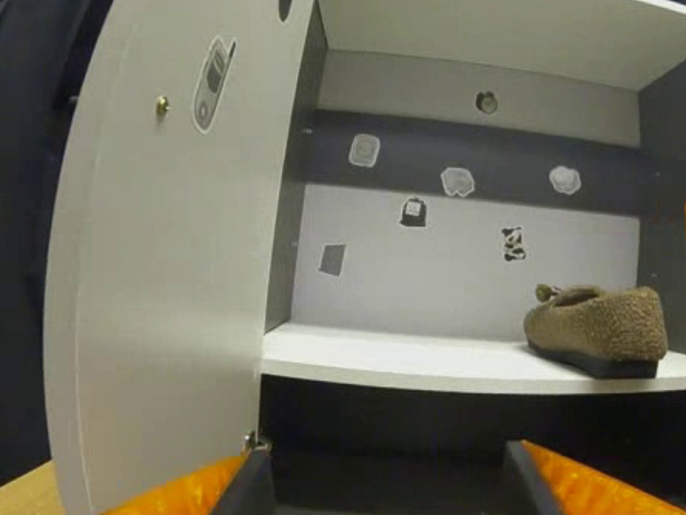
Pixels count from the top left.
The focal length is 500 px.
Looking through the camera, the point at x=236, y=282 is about 33.0 cm away.
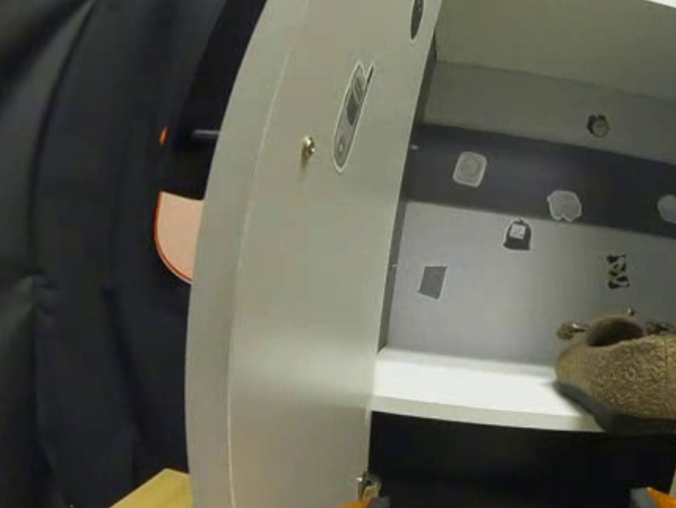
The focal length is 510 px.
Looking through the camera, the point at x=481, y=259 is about 65.6 cm away.
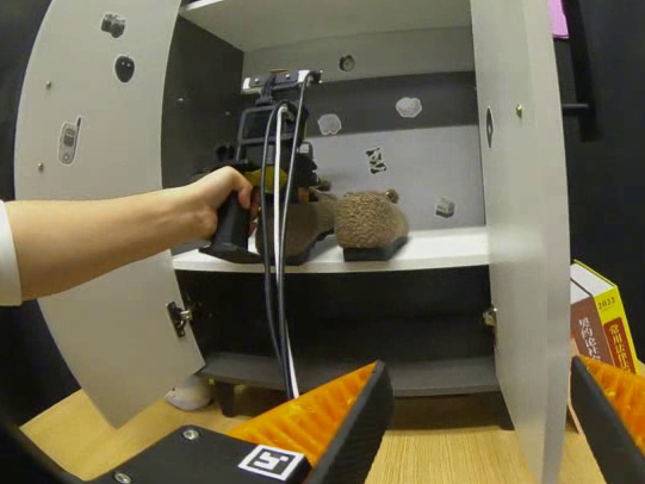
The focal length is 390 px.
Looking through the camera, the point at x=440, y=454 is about 45.5 cm away.
